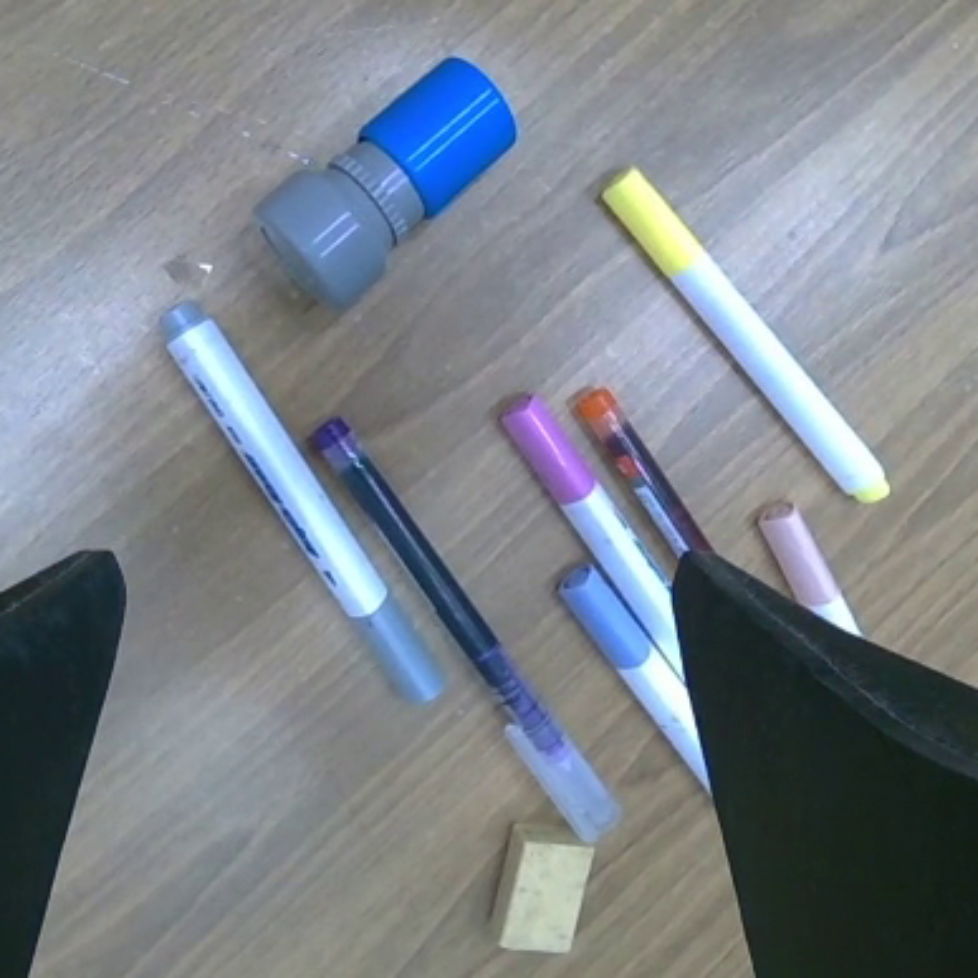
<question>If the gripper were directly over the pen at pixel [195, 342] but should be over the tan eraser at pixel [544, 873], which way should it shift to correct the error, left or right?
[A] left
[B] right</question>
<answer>B</answer>
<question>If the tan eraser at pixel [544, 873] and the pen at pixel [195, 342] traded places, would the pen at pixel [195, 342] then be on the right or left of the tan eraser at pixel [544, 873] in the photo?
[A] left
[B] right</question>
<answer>B</answer>
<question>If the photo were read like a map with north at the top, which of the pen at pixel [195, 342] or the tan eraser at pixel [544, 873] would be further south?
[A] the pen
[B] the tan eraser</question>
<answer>B</answer>
